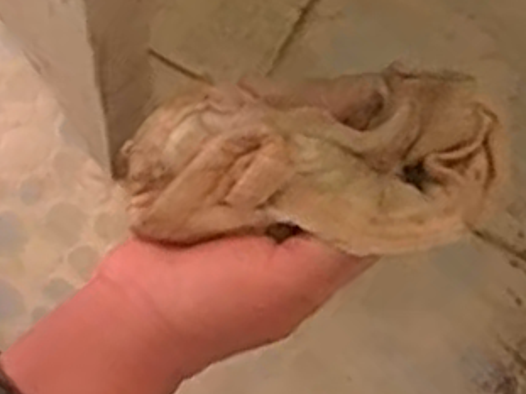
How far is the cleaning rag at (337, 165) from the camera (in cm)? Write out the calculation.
Endpoints: (119, 182), (507, 146)
Real span: about 15.9 cm
Span in the image = sqrt((507 - 119)^2 + (182 - 146)^2) = 390 px
Focal length: about 1050 px
Depth = focal length * real span / span in the image = 1050 * 15.9 / 390 = 42.8 cm
